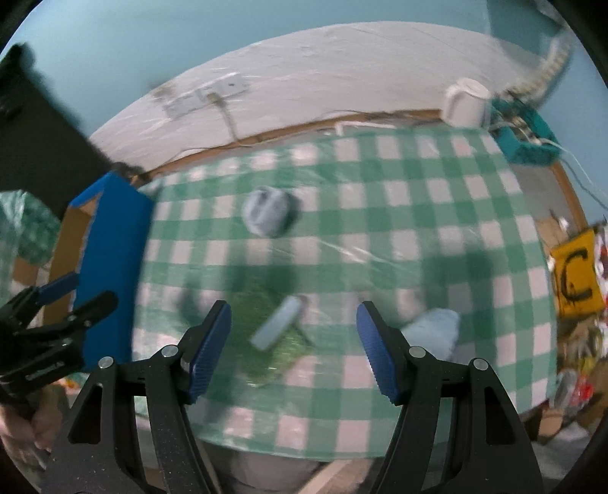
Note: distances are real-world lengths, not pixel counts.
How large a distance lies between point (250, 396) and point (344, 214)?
0.244m

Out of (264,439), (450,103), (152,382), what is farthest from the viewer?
(450,103)

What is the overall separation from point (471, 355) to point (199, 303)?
336 mm

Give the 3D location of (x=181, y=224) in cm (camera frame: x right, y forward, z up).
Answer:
(-17.4, 33.5, 3.5)

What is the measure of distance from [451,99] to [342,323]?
0.741 metres

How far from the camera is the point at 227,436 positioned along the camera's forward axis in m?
0.193

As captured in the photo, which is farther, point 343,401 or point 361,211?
point 361,211

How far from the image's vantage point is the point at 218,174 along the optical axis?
0.346 m

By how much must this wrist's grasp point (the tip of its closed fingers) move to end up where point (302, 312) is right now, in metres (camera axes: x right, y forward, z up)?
(0.009, 0.128, -0.037)

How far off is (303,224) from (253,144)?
76.4cm

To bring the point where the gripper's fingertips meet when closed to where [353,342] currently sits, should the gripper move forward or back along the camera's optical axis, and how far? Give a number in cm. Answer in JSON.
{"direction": "forward", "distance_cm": 9.8}

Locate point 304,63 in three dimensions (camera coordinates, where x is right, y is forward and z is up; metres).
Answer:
(0.033, 0.598, 0.598)

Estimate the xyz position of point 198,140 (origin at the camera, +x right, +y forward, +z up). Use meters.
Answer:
(-0.416, 0.893, 0.465)

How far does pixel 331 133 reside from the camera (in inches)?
32.65

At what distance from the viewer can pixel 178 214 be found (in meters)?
0.341

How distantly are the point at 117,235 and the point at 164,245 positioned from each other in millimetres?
83

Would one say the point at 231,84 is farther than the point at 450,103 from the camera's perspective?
Yes

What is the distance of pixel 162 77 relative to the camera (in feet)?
1.900

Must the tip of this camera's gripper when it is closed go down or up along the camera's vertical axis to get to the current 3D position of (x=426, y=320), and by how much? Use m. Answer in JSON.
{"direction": "down", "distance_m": 0.031}

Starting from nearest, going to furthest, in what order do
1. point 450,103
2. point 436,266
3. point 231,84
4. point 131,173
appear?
1. point 436,266
2. point 450,103
3. point 231,84
4. point 131,173

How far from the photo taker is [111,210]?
27.8 centimetres

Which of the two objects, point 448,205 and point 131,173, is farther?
point 131,173

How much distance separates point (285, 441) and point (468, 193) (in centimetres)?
36.9

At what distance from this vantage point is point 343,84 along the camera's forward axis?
0.671m

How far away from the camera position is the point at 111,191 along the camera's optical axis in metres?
0.278

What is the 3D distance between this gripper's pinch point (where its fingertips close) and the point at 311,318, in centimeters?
13.1

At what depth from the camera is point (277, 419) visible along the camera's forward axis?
19.8 centimetres
